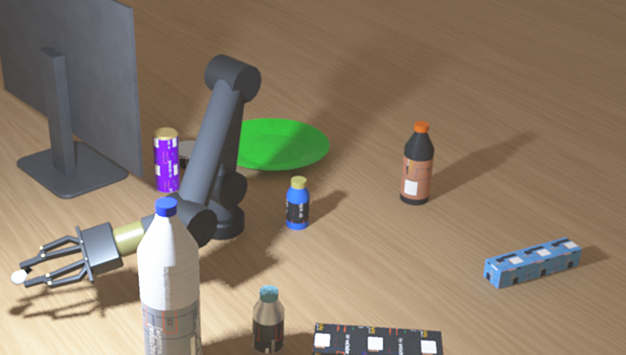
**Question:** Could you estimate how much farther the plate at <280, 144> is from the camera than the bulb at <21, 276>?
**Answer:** roughly 0.66 m

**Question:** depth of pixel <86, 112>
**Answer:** roughly 1.85 m

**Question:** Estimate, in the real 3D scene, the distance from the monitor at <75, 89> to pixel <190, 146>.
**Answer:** roughly 0.30 m

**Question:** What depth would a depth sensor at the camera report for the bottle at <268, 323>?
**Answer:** roughly 1.43 m

